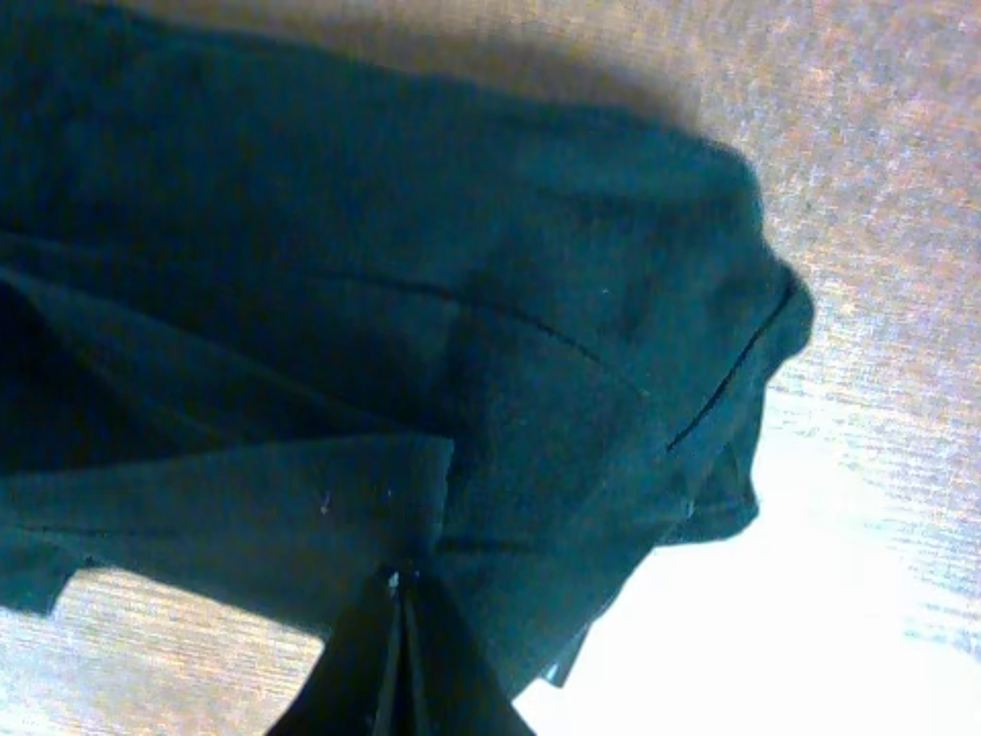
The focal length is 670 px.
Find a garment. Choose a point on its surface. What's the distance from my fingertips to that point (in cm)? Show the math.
Where the fingertips would meet: pixel (399, 609), depth ≈ 9.5 cm
Garment: pixel (246, 315), depth ≈ 16.1 cm
Ahead = object depth - fingertip depth = 16.1 - 9.5 = 6.6 cm
Right of the fingertips ≈ -3.7 cm
Down from the fingertips ≈ -4.7 cm
Total distance = √(ahead² + right² + down²) = √(6.6² + (-3.7)² + (-4.7)²) = 8.9 cm
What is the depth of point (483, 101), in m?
0.149
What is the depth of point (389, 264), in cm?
15.8
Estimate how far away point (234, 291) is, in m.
0.160
